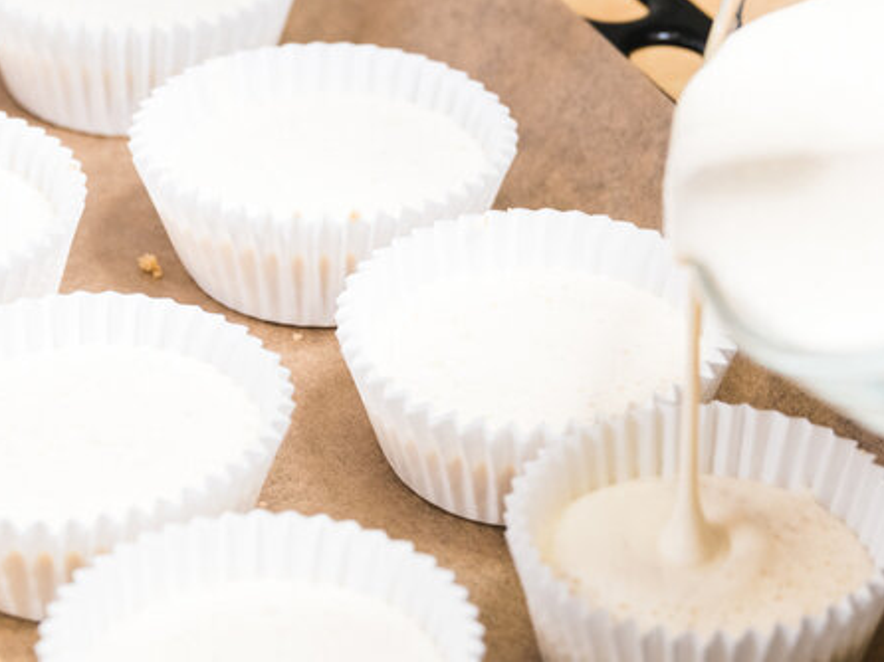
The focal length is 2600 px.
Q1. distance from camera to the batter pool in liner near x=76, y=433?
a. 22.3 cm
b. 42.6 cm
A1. b

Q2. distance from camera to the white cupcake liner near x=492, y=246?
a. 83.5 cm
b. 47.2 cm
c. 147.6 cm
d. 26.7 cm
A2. b

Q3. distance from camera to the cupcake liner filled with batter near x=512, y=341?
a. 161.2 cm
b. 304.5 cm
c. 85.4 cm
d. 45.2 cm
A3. d

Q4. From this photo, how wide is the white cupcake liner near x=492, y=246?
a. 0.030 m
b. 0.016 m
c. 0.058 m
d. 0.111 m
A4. c

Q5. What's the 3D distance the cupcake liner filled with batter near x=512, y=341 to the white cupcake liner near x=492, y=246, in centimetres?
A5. 2.6 cm.

